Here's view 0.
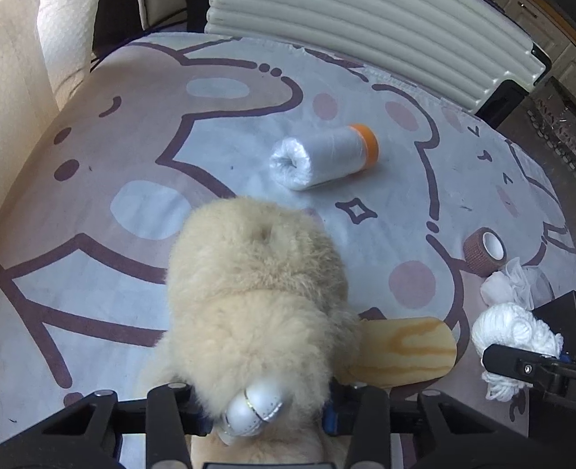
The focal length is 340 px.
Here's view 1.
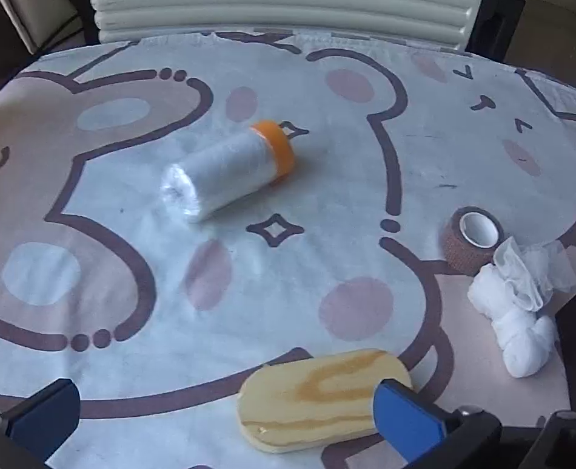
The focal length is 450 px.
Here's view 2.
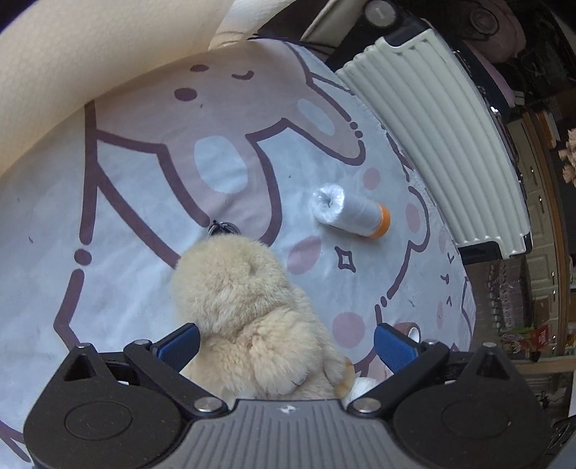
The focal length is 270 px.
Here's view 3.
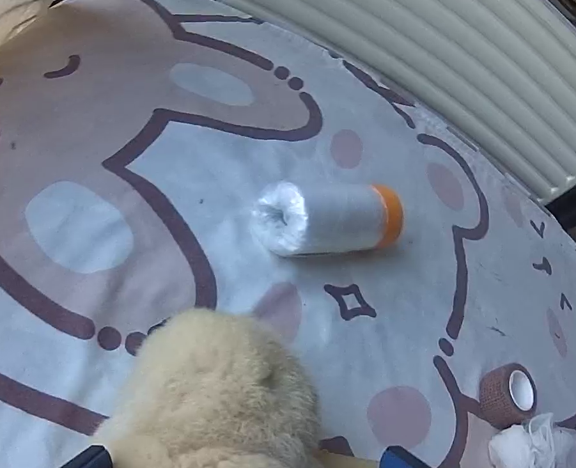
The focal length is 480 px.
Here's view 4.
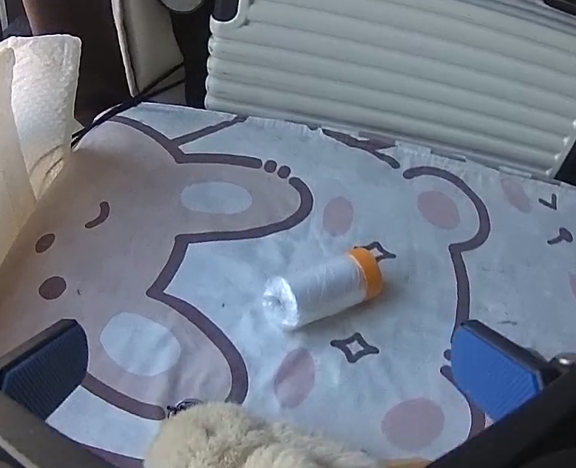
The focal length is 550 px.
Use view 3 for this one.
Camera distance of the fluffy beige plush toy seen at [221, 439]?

13.9 cm

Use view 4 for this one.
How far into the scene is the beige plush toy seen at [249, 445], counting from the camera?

29.3 cm

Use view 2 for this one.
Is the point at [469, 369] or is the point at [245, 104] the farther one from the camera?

the point at [245, 104]

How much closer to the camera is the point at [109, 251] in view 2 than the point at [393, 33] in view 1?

29.3 cm

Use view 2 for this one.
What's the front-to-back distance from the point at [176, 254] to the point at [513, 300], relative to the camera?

86.2 cm

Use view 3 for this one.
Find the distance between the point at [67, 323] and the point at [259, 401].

10.9 cm

